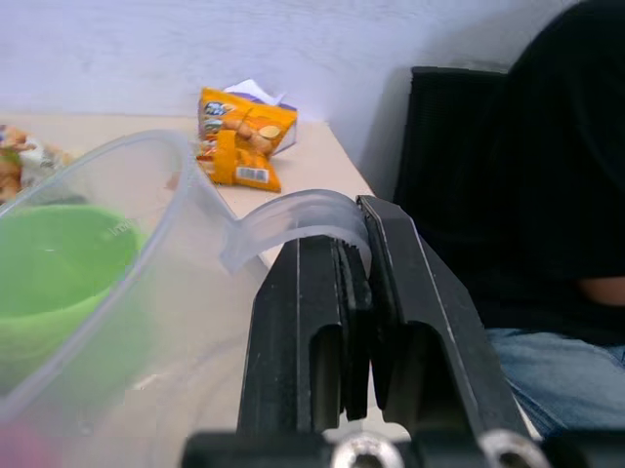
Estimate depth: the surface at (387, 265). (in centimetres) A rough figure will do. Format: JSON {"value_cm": 7}
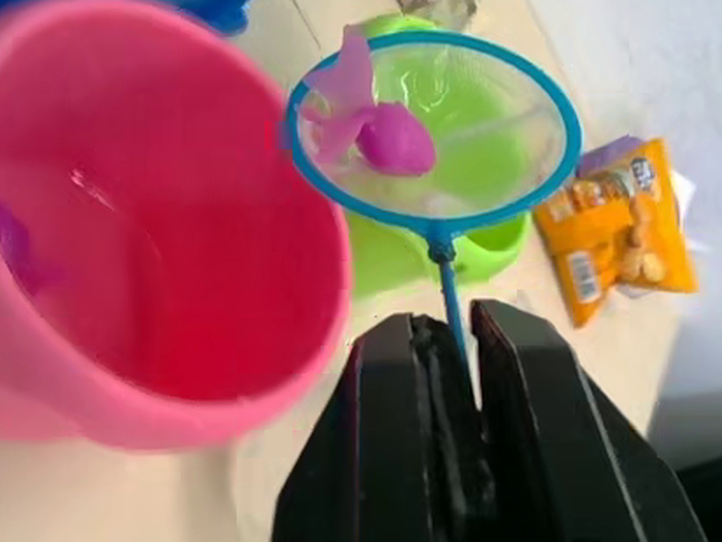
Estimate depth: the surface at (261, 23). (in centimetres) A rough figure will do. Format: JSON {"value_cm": 39}
